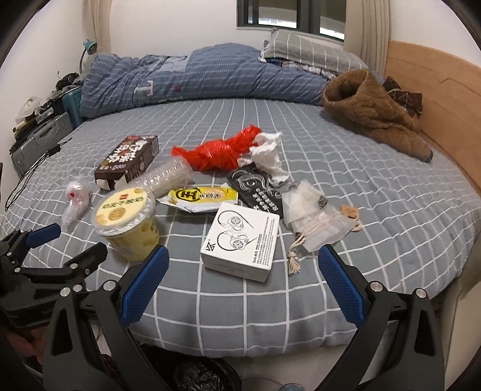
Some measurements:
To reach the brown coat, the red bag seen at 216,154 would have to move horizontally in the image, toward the right.
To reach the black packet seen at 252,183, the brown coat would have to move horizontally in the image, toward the left.
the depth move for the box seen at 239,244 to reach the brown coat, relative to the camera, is farther
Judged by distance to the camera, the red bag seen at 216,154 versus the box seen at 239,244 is farther.
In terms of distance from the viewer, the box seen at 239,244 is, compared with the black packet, closer.
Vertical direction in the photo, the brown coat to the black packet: down.
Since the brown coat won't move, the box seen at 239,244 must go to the right in the image to meet it.
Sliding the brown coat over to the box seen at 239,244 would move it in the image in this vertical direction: down.
